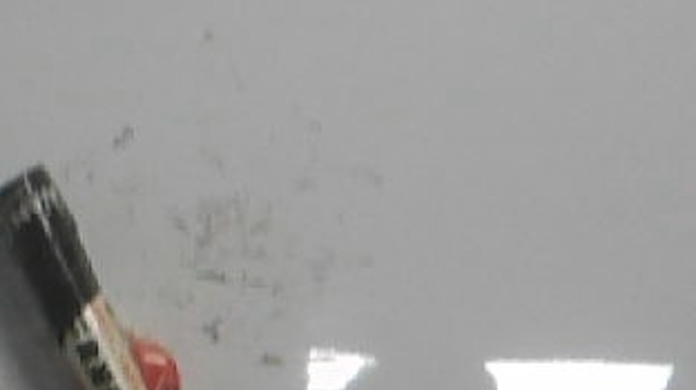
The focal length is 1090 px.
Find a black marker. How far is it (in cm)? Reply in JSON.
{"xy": [32, 212], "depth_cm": 30.9}
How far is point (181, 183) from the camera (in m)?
0.338
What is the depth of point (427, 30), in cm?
34.5
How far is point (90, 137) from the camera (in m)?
0.339
